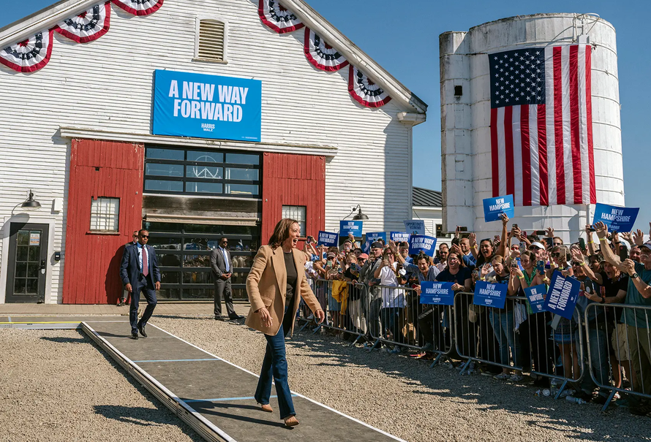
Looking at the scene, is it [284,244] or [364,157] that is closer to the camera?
[284,244]

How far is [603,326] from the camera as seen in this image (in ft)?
23.6

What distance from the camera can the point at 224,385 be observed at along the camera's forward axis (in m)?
7.05

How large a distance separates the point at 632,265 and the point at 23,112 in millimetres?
17369

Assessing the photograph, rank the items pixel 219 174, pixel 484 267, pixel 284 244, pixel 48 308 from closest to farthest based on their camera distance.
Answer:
pixel 284 244 → pixel 484 267 → pixel 48 308 → pixel 219 174

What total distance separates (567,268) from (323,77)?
47.9ft

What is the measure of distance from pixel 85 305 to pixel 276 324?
13854mm

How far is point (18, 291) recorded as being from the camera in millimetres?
17391

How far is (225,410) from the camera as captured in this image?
5.90 metres

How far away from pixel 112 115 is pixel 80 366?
462 inches

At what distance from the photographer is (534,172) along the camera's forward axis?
20.0m

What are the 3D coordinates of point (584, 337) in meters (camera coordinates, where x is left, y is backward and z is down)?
(-3.30, -7.36, 1.48)

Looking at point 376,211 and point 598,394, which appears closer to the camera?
point 598,394

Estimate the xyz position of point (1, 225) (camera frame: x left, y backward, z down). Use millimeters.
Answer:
(9626, -17172, 131)

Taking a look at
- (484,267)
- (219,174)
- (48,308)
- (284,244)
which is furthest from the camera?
(219,174)

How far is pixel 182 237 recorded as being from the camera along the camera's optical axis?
19.0 m

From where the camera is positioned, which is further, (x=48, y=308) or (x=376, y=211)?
(x=376, y=211)

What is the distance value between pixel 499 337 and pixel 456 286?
1.06 meters

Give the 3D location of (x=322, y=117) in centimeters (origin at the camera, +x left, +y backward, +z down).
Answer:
(9, -2089, -373)

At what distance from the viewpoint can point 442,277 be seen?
9.59m

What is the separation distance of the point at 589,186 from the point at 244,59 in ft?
41.8

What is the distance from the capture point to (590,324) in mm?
7234

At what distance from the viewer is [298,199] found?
20281mm
